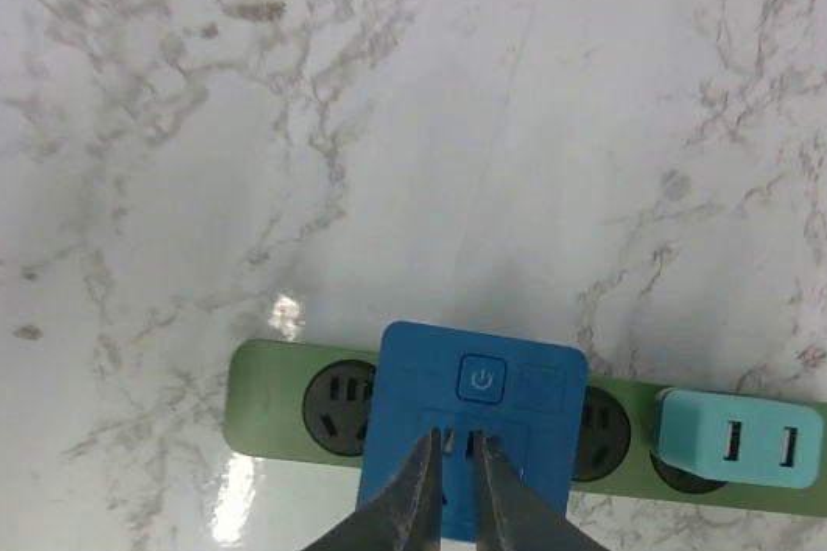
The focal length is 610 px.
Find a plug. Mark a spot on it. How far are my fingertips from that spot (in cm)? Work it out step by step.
Where the fingertips would meet: at (456, 449), depth ≈ 14.9 cm
Plug: at (718, 436), depth ≈ 18.8 cm
Ahead = object depth - fingertip depth = 18.8 - 14.9 = 3.9 cm
Right of the fingertips ≈ 8.1 cm
Down from the fingertips ≈ 0.2 cm
Straight-line distance = sqrt(ahead^2 + right^2 + down^2) = sqrt(3.9^2 + 8.1^2 + 0.2^2) = 9.0 cm
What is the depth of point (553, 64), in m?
0.260
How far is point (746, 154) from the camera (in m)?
0.263
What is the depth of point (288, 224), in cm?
25.9
